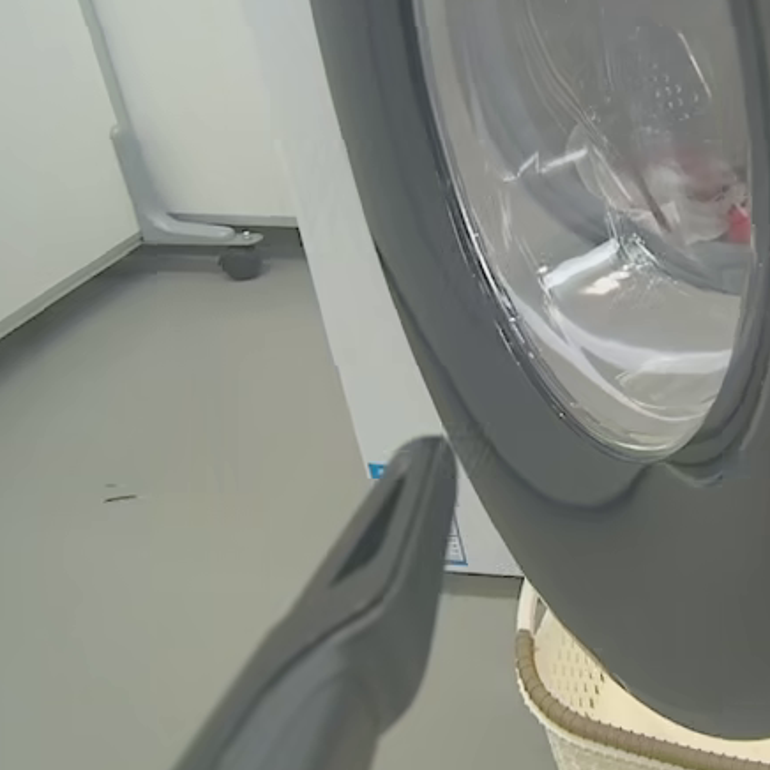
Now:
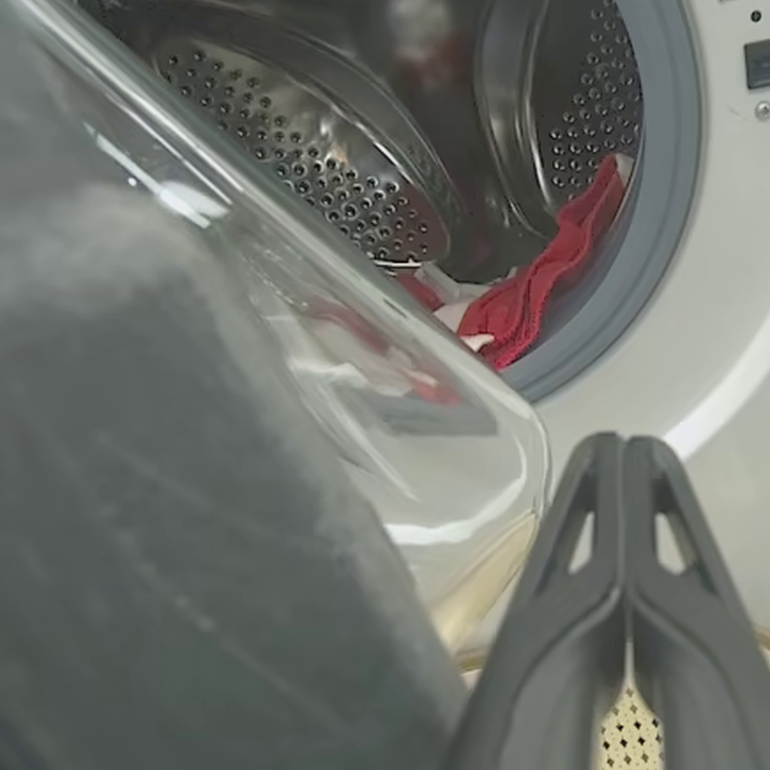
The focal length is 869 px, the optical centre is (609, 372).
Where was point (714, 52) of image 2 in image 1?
out of view
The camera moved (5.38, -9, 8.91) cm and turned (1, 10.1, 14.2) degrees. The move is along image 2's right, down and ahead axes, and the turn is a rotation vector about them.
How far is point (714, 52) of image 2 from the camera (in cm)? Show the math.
Same point in image 1: out of view, so can't triangulate
Depth: about 39.3 cm
